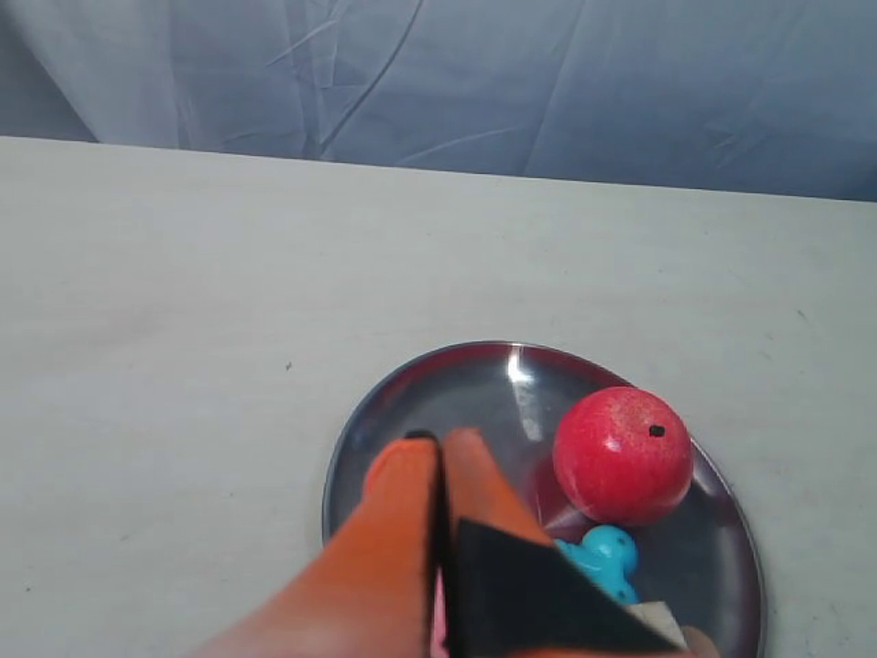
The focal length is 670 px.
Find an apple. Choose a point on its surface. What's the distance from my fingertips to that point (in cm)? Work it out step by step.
Where the fingertips would meet: pixel (446, 478), depth ≈ 12.0 cm
Apple: pixel (622, 455), depth ≈ 36.6 cm
Forward = object depth - fingertip depth = 36.6 - 12.0 = 24.6 cm
Right of the fingertips ≈ 9.9 cm
Down from the fingertips ≈ 5.3 cm
Distance = √(forward² + right² + down²) = √(24.6² + 9.9² + 5.3²) = 27.0 cm
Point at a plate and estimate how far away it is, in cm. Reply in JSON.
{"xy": [510, 390], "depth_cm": 45.8}
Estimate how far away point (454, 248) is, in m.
0.566
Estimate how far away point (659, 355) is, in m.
0.525
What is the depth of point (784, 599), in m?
0.396
